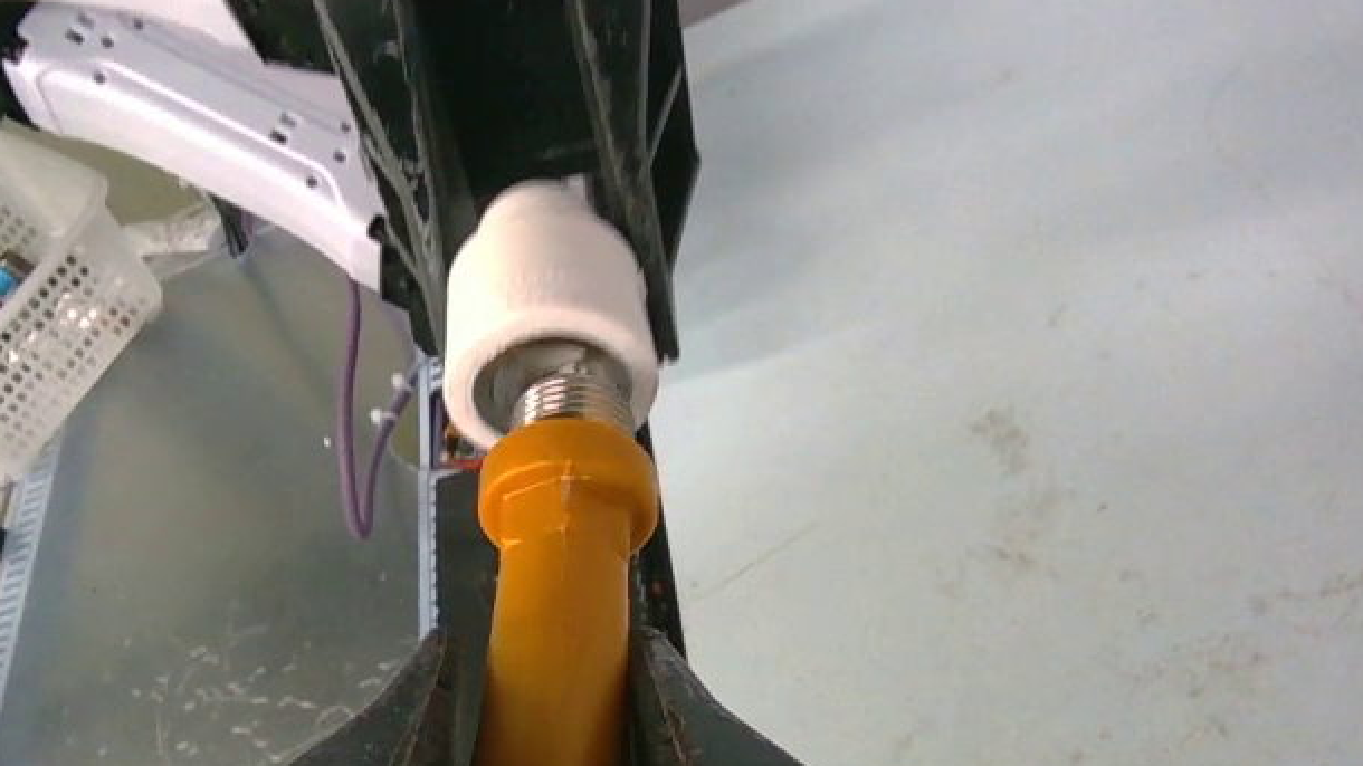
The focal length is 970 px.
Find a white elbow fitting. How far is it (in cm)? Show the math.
Location: (546, 275)
Opposite edges: (446, 323), (645, 294)
Span in the image = sqrt((645 - 446)**2 + (323 - 294)**2) = 201 px
True span ~ 3.5 cm
Distance from the camera = focal length * true span / span in the image = 970 * 3.5 / 201 = 16.9 cm
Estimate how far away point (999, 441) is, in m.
0.44
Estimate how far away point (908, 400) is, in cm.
47.0
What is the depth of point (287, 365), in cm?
69.3
